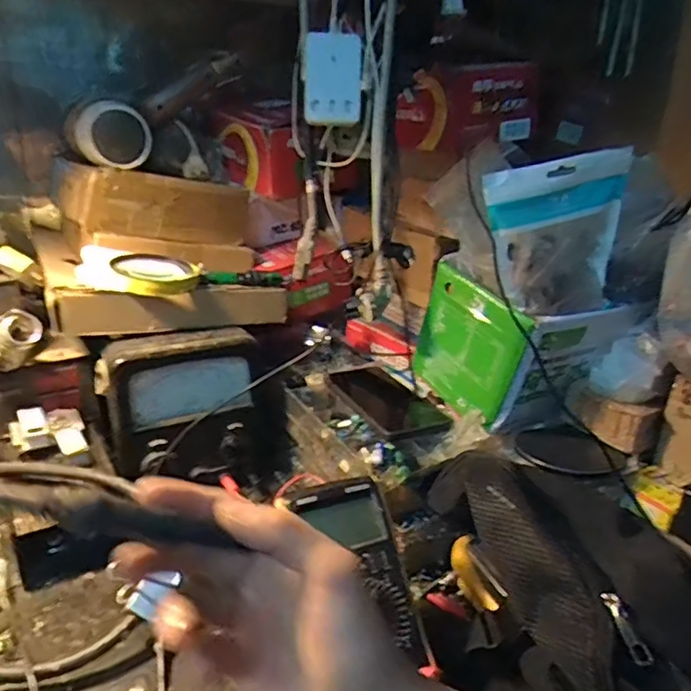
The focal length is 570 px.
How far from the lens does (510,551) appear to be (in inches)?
16.18

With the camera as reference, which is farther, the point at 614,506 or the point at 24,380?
the point at 24,380

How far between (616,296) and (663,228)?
0.09 metres

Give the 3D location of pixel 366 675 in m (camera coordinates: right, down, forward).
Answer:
(0.009, 0.148, 0.257)

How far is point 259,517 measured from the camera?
0.27m

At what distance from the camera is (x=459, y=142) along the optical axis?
0.67m

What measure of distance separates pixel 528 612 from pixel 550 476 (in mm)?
140

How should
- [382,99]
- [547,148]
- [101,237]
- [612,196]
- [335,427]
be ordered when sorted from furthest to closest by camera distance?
[547,148], [101,237], [335,427], [382,99], [612,196]

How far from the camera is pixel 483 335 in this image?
0.54 m

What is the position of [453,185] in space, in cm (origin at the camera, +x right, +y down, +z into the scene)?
(9.3, -13.6, 48.9)

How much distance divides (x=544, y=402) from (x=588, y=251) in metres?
0.16

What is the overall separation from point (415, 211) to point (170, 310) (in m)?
0.36

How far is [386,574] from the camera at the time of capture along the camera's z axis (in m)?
0.43

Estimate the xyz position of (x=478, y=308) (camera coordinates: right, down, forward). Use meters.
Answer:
(0.126, -0.035, 0.542)

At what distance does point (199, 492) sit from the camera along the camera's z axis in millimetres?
289

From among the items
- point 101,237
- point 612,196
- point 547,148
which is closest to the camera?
point 612,196

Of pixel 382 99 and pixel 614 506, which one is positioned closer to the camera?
pixel 614 506

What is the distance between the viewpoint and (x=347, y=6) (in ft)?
1.78

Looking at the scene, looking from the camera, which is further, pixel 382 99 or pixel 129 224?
pixel 129 224

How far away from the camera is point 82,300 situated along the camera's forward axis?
57.8 centimetres

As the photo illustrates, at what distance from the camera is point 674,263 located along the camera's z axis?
42.4cm

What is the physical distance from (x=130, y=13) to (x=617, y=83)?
103.9cm

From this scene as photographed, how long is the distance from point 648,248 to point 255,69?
0.87m
